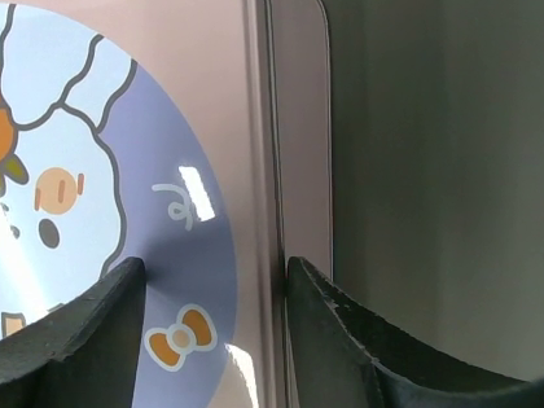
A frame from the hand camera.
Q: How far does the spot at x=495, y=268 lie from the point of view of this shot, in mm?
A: 162 mm.
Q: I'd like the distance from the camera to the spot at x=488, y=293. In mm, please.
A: 165 mm.
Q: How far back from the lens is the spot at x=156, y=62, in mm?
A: 129 mm.
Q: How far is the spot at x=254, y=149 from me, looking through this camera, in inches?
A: 5.0 in.
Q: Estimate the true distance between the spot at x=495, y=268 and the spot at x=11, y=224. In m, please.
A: 0.154 m.
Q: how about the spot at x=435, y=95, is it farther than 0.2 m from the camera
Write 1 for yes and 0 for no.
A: 0
